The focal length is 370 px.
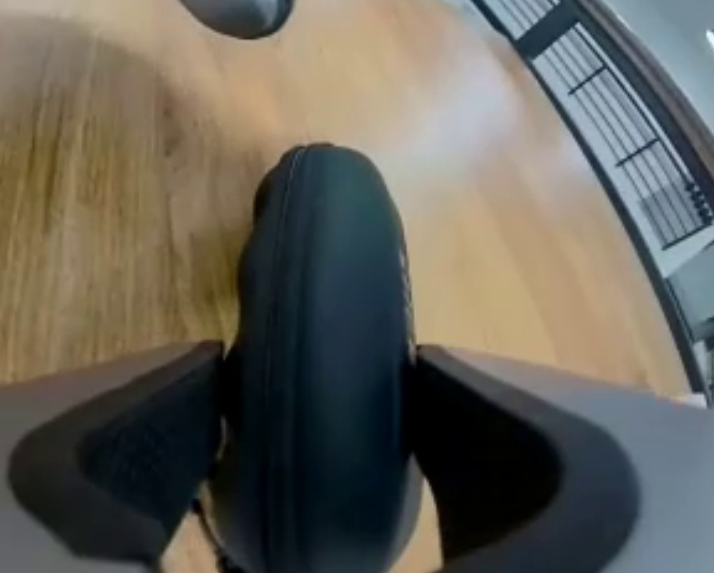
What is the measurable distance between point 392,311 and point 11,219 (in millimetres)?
140

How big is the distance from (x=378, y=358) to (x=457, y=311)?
0.452 ft

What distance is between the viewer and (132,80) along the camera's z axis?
0.484 feet

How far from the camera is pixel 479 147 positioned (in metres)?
0.353

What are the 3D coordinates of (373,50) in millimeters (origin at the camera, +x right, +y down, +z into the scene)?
(20, -215, 300)

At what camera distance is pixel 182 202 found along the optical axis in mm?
151

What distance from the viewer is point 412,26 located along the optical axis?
1.265 feet

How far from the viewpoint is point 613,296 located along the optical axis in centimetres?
44.5

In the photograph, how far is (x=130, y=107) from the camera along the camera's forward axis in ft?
0.473

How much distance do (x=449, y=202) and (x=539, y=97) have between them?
512 mm

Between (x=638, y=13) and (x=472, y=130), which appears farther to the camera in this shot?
(x=638, y=13)

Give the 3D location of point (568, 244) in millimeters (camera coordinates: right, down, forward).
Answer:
(240, -36, 406)

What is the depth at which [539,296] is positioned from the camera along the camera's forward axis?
1.039 ft

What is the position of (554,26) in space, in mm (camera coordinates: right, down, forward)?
(507, -589, 713)

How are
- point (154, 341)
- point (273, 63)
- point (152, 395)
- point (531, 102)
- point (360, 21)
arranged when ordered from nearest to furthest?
point (152, 395) < point (154, 341) < point (273, 63) < point (360, 21) < point (531, 102)

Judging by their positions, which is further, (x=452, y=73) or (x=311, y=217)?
(x=452, y=73)

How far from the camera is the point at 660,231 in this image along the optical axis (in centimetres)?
473.1

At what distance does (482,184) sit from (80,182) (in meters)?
0.307

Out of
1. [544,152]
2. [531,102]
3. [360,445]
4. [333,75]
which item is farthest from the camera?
[531,102]

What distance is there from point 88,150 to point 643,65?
0.921 metres

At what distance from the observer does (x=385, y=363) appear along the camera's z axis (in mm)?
117

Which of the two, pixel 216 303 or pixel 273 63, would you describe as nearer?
pixel 216 303

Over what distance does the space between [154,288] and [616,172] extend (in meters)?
6.529
